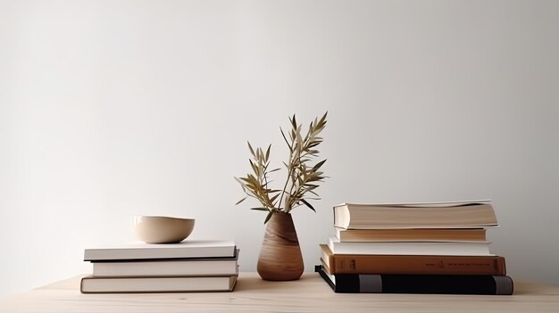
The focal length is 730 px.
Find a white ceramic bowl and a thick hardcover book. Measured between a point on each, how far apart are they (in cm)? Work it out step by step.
White ceramic bowl: pixel (162, 229), depth ≈ 105.2 cm
Thick hardcover book: pixel (418, 283), depth ≈ 97.7 cm
Difference across the image ≈ 35.9 cm
Depth difference = 105.2 − 97.7 = 7.5 cm
Total distance = √(difference across the image² + depth difference²) = √(35.9² + 7.5²) = 36.7 cm
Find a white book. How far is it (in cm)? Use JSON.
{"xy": [410, 247], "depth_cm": 99.8}
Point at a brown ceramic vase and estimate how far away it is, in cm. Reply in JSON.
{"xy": [280, 251], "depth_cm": 108.3}
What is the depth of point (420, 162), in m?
1.258
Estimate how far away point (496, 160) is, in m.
1.254
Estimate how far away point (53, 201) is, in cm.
127.2
